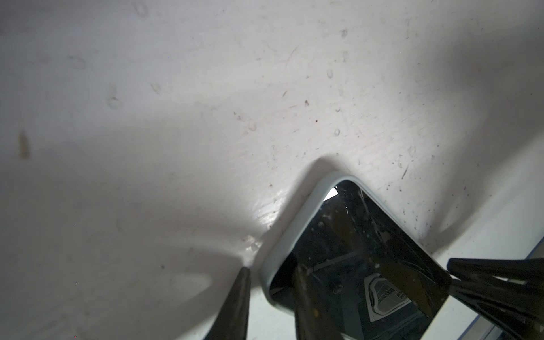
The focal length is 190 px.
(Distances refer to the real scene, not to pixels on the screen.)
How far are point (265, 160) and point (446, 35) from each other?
14.7 cm

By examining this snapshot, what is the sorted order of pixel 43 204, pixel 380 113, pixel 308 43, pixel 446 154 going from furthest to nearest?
pixel 446 154 → pixel 380 113 → pixel 308 43 → pixel 43 204

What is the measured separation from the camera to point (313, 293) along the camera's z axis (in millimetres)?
75

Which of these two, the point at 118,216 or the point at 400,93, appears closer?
the point at 118,216

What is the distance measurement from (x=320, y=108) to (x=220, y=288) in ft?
0.318

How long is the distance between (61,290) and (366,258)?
0.460 feet

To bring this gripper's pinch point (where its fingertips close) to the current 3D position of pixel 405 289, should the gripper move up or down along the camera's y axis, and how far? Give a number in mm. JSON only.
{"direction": "down", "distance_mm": 28}

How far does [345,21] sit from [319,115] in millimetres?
45

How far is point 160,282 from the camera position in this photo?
8.2 centimetres

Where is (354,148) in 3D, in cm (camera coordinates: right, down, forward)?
(4.8, -0.9, 10.9)

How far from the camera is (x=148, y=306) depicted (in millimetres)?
81

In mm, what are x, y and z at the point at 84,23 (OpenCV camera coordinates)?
(-60, -43, 61)

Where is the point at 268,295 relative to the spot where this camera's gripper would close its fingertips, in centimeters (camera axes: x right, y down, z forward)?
(0.0, 0.9, 0.1)

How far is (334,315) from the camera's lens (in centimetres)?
11.2

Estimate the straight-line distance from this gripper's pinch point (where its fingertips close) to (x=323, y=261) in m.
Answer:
0.030

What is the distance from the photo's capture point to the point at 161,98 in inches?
2.81

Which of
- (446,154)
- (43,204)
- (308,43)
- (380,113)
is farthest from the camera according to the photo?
(446,154)

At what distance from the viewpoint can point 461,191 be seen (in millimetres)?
162

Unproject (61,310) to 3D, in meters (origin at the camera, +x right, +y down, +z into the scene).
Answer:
(-0.077, 0.050, 0.070)

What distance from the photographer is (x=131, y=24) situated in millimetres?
65

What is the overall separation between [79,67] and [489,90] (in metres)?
0.262

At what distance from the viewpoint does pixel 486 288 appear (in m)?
0.121

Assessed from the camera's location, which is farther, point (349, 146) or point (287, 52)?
point (349, 146)

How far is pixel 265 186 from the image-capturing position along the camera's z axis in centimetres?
9.3

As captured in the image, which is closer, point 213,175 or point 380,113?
point 213,175

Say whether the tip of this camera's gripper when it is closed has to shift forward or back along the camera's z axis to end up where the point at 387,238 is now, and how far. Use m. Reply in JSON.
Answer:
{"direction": "forward", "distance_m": 0.023}

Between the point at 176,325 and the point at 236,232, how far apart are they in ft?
0.154
